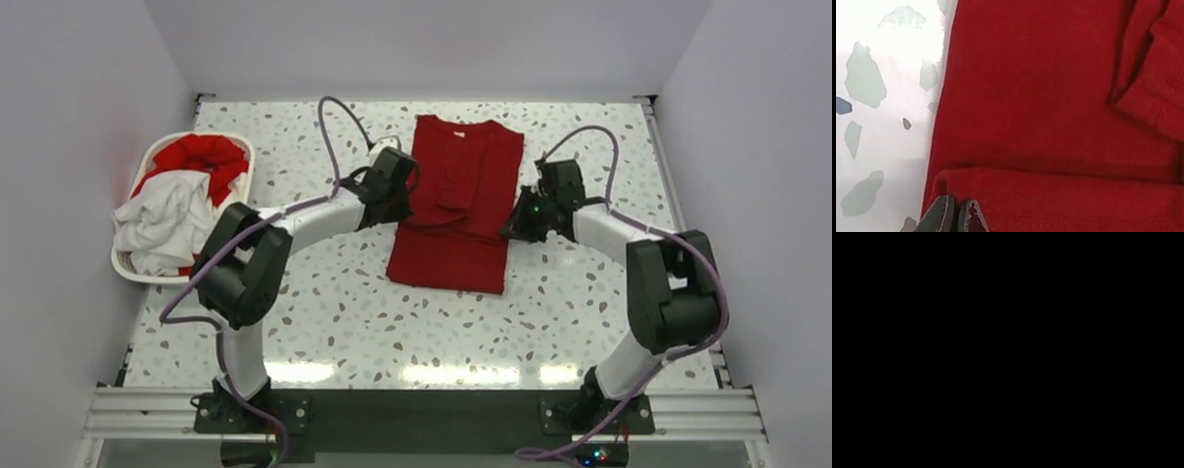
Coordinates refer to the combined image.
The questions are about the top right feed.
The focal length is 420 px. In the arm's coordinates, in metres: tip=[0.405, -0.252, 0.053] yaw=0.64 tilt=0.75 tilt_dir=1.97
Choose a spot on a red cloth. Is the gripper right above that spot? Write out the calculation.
Red cloth: pixel (1060, 39)
Where the gripper would land: (946, 191)
Error right in the image ≈ 0.049 m
Error up in the image ≈ 0.064 m
Image right, in the arm's axes = (cos(yaw), sin(yaw)) = (cos(0.64), sin(0.64)) = (0.802, 0.597)
Image up, in the arm's axes = (-sin(yaw), cos(yaw)) = (-0.597, 0.802)
Move = error right × image right + error up × image up = 0.049 × (0.802, 0.597) + 0.064 × (-0.597, 0.802) = (0.001, 0.081) m
Goal = tip + move = (0.405, -0.252) + (0.001, 0.081) = (0.406, -0.171) m
Distance to move = √(0.001² + 0.081²) = 0.081 m
Lined up (within 0.02 m)? 0.081 ≥ 0.02, so no
